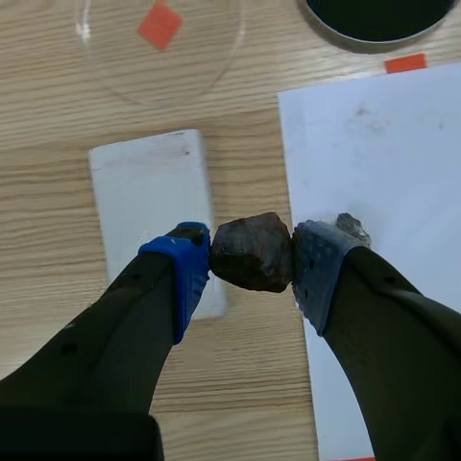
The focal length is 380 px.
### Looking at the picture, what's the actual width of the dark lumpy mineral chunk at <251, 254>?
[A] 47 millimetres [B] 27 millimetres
[B] 27 millimetres

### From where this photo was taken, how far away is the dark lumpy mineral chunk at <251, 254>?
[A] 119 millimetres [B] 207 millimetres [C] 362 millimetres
[A] 119 millimetres

